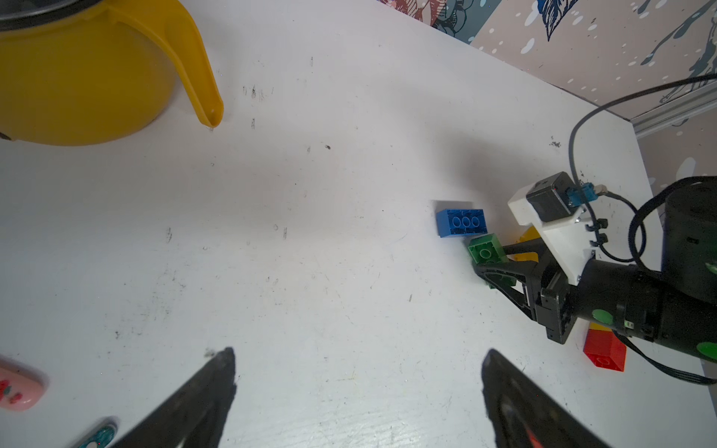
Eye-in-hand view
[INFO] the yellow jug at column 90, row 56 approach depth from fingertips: 110 millimetres.
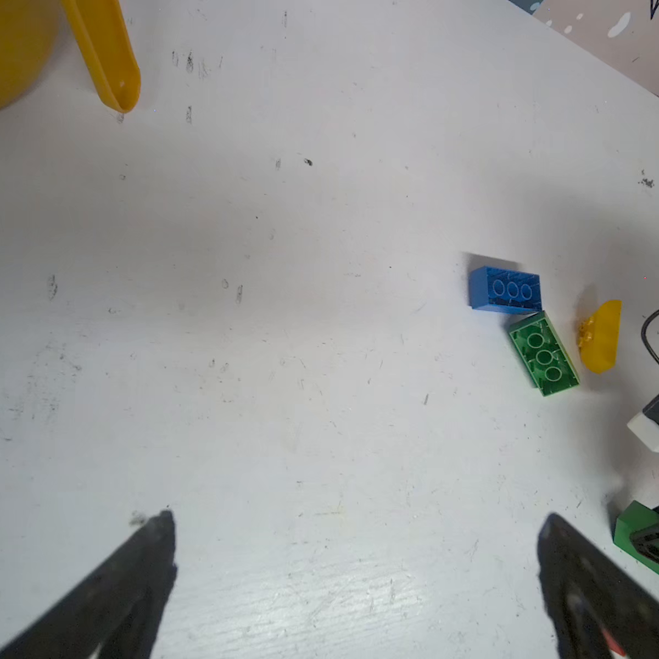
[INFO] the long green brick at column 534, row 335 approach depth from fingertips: 223 millimetres.
